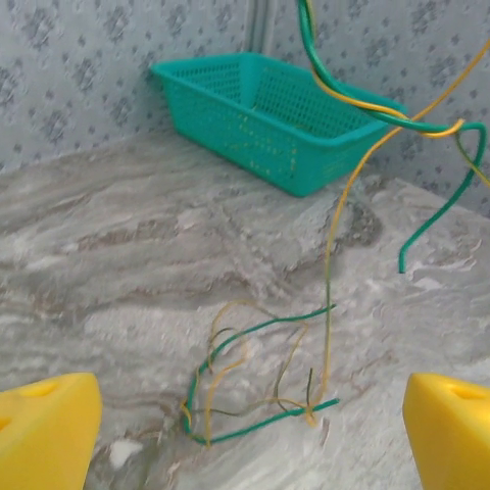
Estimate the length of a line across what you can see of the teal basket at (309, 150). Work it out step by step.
Actual size ≈ 34.9 cm
Edges: (169, 61), (356, 164)
Apparent size = √((356 - 169)² + (164 - 61)²) = 213 px
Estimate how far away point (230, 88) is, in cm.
77.1
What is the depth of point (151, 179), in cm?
56.4
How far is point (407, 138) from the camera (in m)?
0.70
